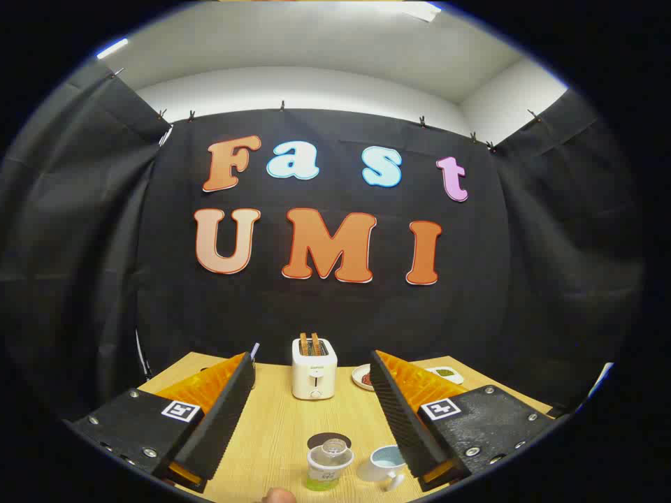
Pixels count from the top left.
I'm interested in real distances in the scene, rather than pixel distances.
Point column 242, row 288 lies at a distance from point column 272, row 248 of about 0.207 m.
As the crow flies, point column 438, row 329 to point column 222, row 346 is 0.899 m.
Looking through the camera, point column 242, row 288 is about 0.787 m away.
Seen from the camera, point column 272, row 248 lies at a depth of 0.815 m.
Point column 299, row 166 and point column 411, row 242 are 0.572 m apart.
